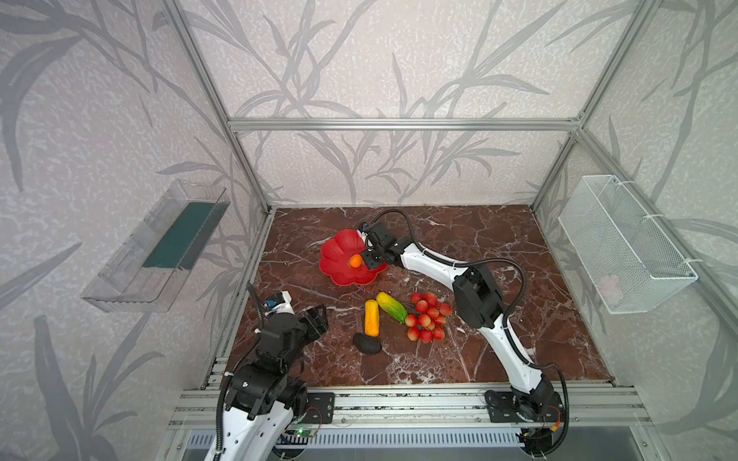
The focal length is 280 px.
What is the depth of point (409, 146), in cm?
106.3
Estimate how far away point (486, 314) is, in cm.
61.3
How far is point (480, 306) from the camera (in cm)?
61.0
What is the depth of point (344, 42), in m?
0.795
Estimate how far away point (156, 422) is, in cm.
69.6
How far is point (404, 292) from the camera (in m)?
0.977
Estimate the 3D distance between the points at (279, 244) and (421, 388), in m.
0.719
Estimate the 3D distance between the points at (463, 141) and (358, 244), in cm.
55.2
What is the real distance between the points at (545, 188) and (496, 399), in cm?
84.0
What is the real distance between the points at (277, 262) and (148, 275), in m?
0.434
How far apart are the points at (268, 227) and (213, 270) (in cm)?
30.7
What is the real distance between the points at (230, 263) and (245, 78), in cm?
62.1
